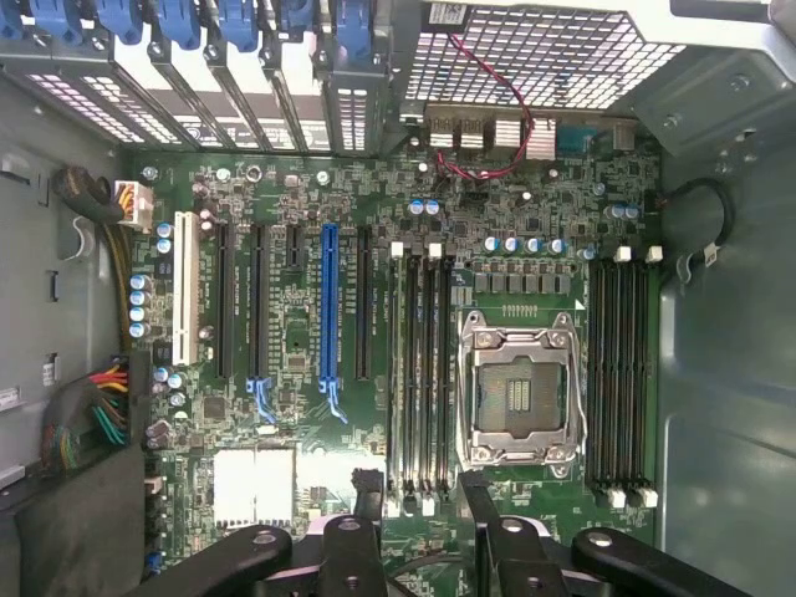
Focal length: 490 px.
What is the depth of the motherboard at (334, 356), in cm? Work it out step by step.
Physical size ≈ 30.5 cm
Edge pixels: (154, 360), (654, 350)
Size in the image = √((654 − 154)² + (360 − 350)²) = 500 px
Depth = focal length × physical size / size in the image = 490 × 30.5 / 500 = 29.9 cm
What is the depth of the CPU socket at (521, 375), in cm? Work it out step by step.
Physical size ≈ 8.3 cm
Edge pixels: (520, 462), (522, 327)
Size in the image = √((522 − 520)² + (462 − 327)²) = 135 px
Depth = focal length × physical size / size in the image = 490 × 8.3 / 135 = 30.1 cm
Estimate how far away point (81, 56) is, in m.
0.179
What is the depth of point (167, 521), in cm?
28.8
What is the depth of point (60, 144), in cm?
22.8
